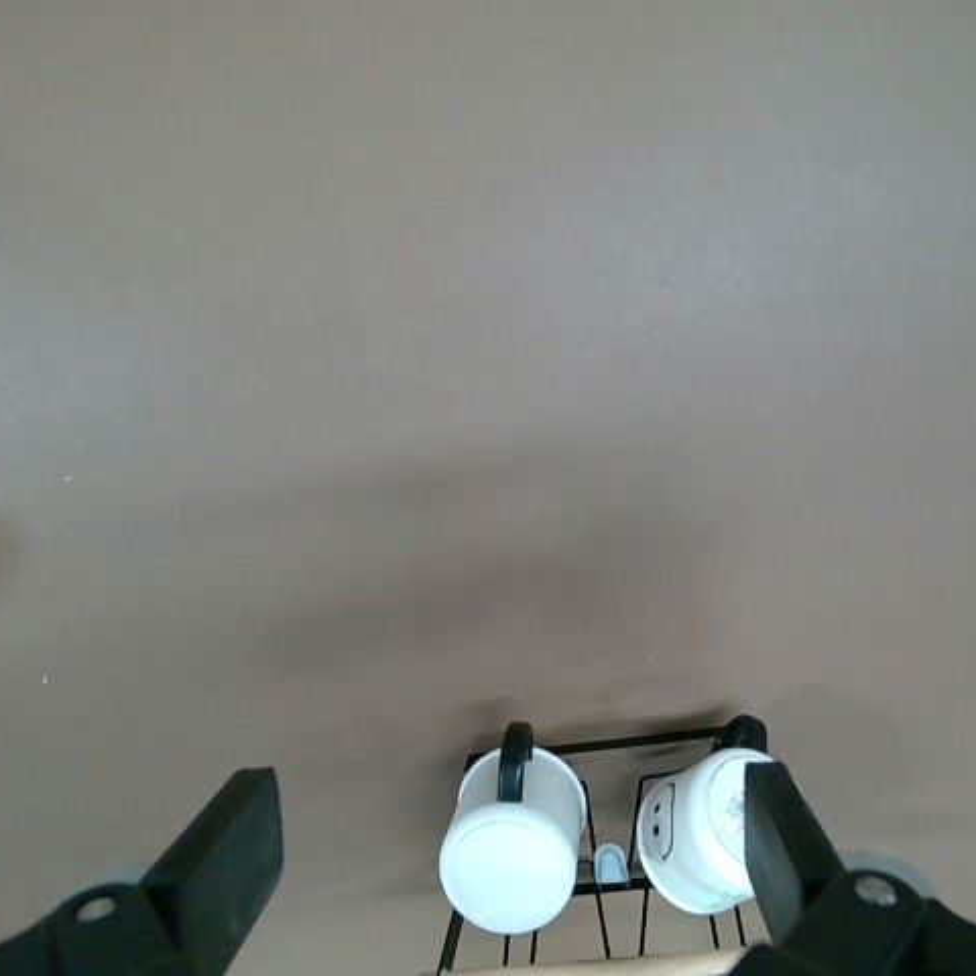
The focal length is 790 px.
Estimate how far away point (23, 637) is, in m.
0.63
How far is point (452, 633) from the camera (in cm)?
61.8
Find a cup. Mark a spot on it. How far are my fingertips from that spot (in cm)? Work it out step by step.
Where the fingertips would meet: at (514, 777), depth ~ 16.4 cm
Cup: at (509, 855), depth ~ 48.9 cm
Forward = object depth - fingertip depth = 48.9 - 16.4 = 32.5 cm
Right of the fingertips ~ -2.5 cm
Down from the fingertips ~ 16.8 cm
Distance = sqrt(forward**2 + right**2 + down**2) = sqrt(32.5**2 + (-2.5)**2 + 16.8**2) = 36.7 cm
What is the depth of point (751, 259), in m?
0.55
